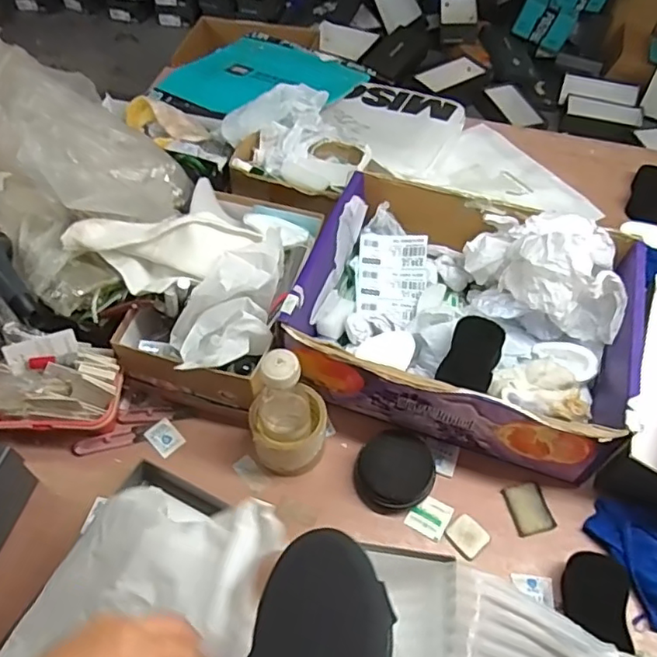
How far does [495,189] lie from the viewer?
804 mm

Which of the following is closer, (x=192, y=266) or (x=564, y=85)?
(x=192, y=266)

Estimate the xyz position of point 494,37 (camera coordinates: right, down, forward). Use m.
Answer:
(0.677, -1.188, 2.367)

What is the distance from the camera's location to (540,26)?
2377 mm

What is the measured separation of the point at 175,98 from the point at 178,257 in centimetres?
57.1

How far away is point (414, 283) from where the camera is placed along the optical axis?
33.03 inches

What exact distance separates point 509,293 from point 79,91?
0.645m

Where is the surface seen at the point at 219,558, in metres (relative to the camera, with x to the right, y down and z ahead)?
(-0.078, 0.164, 0.413)

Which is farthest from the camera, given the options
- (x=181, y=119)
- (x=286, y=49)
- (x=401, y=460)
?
(x=286, y=49)

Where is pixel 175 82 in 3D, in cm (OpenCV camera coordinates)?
(-31.1, -50.1, 118.2)

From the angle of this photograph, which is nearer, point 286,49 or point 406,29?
point 286,49

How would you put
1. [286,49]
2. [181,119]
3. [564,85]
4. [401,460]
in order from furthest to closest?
[564,85], [286,49], [181,119], [401,460]

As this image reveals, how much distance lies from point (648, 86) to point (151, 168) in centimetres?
208.5

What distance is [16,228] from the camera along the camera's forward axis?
2.434 ft

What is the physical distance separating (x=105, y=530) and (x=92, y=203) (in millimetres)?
400

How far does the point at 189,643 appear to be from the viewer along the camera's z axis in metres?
0.337

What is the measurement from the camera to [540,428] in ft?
2.075

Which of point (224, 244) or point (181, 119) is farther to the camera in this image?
point (181, 119)

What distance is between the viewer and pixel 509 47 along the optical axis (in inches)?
91.55

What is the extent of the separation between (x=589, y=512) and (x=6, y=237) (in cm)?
79.1

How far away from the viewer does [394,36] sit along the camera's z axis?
2427 mm

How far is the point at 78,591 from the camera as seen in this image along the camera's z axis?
495 millimetres

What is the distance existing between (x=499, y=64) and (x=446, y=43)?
250 millimetres
